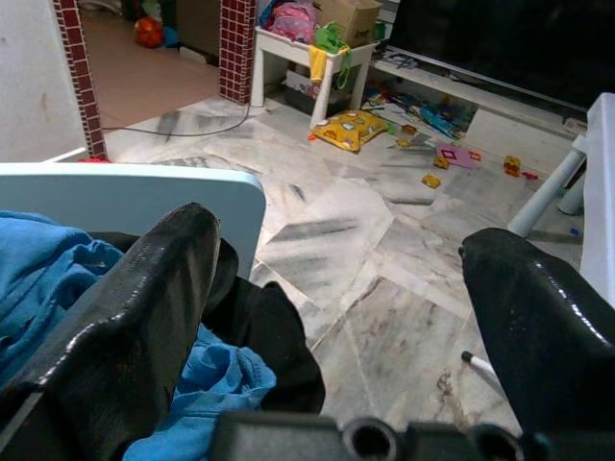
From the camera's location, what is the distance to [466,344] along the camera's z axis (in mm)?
1048

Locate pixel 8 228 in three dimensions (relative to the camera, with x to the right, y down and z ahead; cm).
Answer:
(-16.6, 0.0, 21.2)

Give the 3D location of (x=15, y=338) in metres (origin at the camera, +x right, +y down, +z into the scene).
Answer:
(-0.141, 0.053, 0.186)

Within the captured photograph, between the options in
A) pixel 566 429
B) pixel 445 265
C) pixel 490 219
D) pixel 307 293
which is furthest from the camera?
pixel 490 219

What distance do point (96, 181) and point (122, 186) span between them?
0.03 metres

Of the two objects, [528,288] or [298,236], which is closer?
[528,288]

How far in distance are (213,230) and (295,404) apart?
0.25m

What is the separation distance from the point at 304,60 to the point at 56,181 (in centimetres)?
141.4

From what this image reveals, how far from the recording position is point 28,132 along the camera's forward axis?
112.7 centimetres

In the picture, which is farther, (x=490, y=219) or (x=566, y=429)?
(x=490, y=219)

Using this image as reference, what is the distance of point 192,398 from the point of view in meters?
0.22

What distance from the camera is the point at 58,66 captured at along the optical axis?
1110mm

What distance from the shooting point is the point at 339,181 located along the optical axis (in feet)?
4.96

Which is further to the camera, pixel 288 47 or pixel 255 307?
pixel 288 47

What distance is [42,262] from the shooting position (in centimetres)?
21.1

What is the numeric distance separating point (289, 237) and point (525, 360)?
1.17 meters

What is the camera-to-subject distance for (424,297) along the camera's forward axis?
114.9 centimetres

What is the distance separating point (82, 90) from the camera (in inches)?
46.10

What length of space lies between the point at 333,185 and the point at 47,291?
4.331 feet

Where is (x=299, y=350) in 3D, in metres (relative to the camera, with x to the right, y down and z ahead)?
(-0.008, 0.105, 0.333)

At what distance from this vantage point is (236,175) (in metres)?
0.45

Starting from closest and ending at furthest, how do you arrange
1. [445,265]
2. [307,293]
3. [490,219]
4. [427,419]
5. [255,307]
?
1. [255,307]
2. [427,419]
3. [307,293]
4. [445,265]
5. [490,219]

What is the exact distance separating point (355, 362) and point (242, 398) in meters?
0.78
